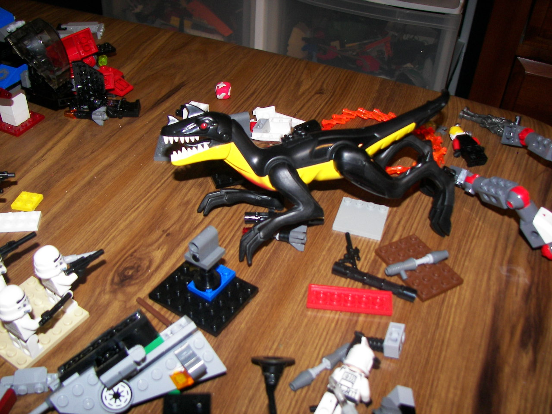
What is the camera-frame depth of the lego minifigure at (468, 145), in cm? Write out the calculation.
Edge pixels: (449, 131), (486, 162)
Actual span across the line of sight ≈ 3.9 cm
Span in the image = √((486 - 449)² + (162 - 131)²) = 48 px
Focal length ≈ 570 px
Depth = focal length · actual span / span in the image = 570 · 3.9 / 48 = 46.3 cm
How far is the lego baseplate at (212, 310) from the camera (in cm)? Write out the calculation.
Edge pixels: (148, 297), (258, 289)
Actual span across the line of sight ≈ 6.2 cm
Span in the image = √((258 - 148)² + (297 - 289)²) = 110 px
Depth = focal length · actual span / span in the image = 570 · 6.2 / 110 = 32.1 cm
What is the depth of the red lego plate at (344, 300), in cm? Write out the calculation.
Edge pixels: (307, 296), (392, 304)
Actual span across the line of sight ≈ 4.9 cm
Span in the image = √((392 - 307)² + (304 - 296)²) = 85 px
Depth = focal length · actual span / span in the image = 570 · 4.9 / 85 = 32.9 cm
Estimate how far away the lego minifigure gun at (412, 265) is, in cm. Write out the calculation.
Edge pixels: (386, 275), (448, 253)
Actual span across the line of sight ≈ 4.0 cm
Span in the image = √((448 - 386)² + (275 - 253)²) = 66 px
Depth = focal length · actual span / span in the image = 570 · 4.0 / 66 = 34.5 cm
